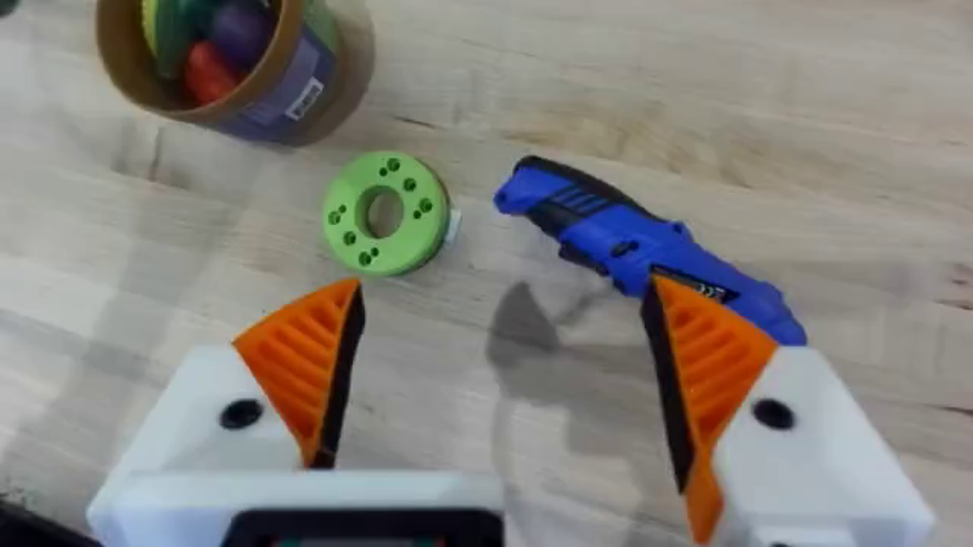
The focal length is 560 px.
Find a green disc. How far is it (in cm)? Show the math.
Pixel: (380, 173)
Edge pixels: (323, 214), (449, 214)
Size in pixels = 449 - 323 = 126 px
Physical size ≈ 9.2 cm
Distance = focal length × physical size / size in pixels = 560 × 9.2 / 126 = 40.9 cm
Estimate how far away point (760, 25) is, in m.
0.365
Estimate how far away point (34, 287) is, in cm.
47.1
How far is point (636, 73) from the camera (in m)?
0.379
